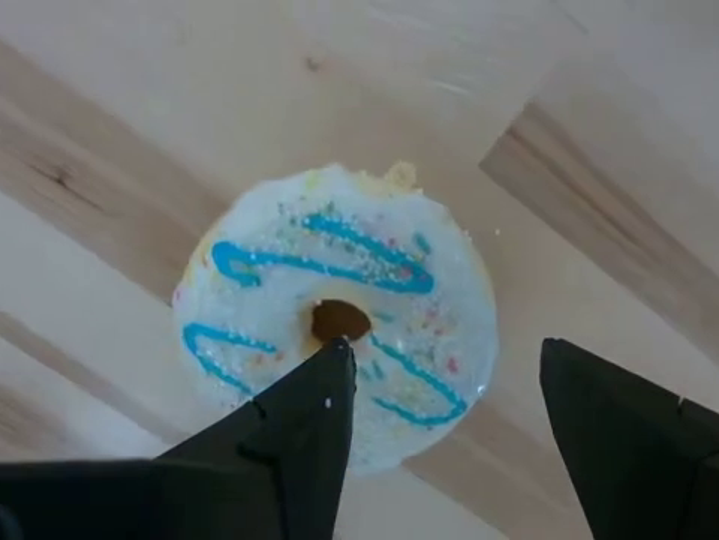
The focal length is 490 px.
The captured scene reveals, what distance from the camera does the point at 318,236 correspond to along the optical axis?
0.348 ft

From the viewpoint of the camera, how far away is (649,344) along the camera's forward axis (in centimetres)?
12.8

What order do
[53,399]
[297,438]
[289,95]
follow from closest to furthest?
[297,438], [289,95], [53,399]

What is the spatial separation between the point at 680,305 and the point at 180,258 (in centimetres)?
13.6

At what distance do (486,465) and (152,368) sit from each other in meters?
0.104

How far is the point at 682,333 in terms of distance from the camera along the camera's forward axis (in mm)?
126

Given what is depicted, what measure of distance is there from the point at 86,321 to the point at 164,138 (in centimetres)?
5.8

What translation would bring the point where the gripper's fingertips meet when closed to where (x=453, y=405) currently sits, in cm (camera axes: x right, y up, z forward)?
(0.3, -1.3, 0.7)

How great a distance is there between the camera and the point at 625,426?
0.228 feet

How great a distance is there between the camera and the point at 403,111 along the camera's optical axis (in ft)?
0.389

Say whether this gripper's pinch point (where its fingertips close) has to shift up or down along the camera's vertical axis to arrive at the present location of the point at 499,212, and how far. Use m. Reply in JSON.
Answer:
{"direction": "up", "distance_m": 0.034}

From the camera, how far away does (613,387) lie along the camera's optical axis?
7.6cm

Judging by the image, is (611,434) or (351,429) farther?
(351,429)

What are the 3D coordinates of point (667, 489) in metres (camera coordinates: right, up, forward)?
(0.041, -0.029, 0.060)

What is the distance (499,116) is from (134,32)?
0.296 ft

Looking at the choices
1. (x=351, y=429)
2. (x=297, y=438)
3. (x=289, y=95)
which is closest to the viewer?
(x=297, y=438)

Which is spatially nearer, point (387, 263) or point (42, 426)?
point (387, 263)

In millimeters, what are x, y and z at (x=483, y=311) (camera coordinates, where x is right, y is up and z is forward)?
(28, -9, 109)

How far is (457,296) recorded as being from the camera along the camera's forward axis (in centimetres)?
10.7

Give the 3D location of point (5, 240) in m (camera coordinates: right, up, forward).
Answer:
(-0.096, 0.008, 0.140)

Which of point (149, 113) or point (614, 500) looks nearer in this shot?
point (614, 500)

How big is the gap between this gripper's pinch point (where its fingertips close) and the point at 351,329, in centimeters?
2.4

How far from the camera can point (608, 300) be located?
0.413 ft

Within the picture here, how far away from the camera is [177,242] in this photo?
13.5 centimetres

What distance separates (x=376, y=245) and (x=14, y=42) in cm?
10.2

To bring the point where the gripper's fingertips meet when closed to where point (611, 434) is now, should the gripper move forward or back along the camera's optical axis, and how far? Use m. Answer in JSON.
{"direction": "back", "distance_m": 0.034}

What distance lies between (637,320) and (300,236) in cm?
9.3
